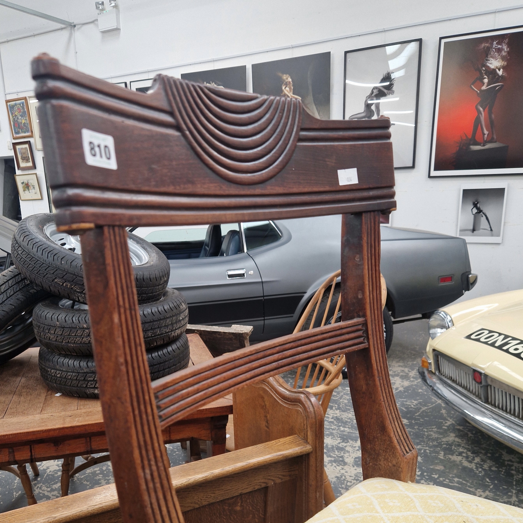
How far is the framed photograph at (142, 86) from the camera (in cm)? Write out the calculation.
Opposite edges: (129, 87), (152, 84)
Physical size ≈ 27.0 cm
Size in the image = √((152 − 129)² + (87 − 84)²) = 23 px
Focal length ≈ 460 px
Distance from the camera = focal length × physical size / size in the image = 460 × 27.0 / 23 = 540.0 cm
